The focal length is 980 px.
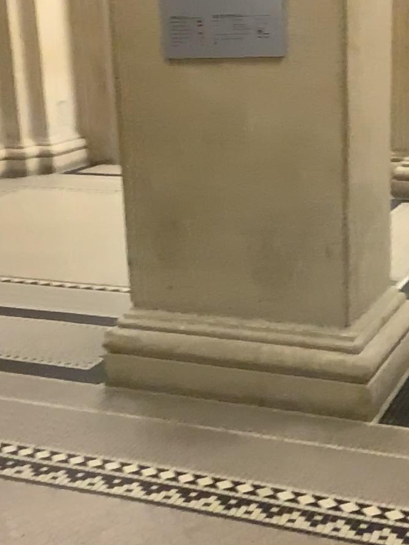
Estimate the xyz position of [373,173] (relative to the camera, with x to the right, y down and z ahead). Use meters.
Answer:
(0.60, -0.35, 3.45)

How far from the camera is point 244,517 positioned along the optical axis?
264 cm

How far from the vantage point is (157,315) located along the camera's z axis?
3497mm

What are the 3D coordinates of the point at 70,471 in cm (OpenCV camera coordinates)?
(-40, 60, 295)

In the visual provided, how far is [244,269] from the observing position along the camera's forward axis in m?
3.33

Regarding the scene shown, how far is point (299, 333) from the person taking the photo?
10.9 feet

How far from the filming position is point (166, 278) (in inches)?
136

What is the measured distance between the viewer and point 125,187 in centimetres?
343

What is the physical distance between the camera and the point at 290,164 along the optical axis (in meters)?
3.15

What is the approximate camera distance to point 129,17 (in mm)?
3250

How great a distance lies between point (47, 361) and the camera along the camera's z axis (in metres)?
3.87

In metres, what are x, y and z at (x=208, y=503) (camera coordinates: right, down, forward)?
(0.01, 0.64, 2.72)
